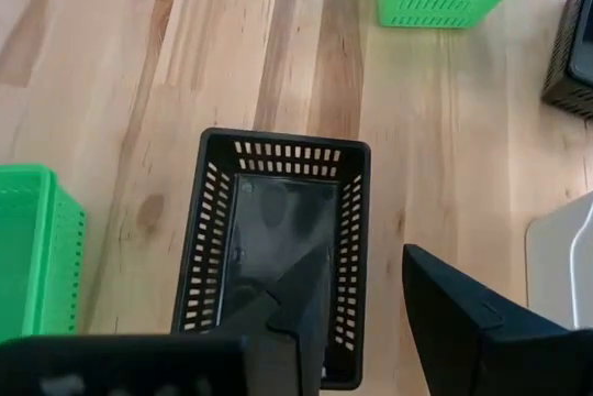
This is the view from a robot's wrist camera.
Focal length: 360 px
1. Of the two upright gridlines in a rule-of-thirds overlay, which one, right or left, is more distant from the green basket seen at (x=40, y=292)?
right
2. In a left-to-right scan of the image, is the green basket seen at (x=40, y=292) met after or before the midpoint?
before
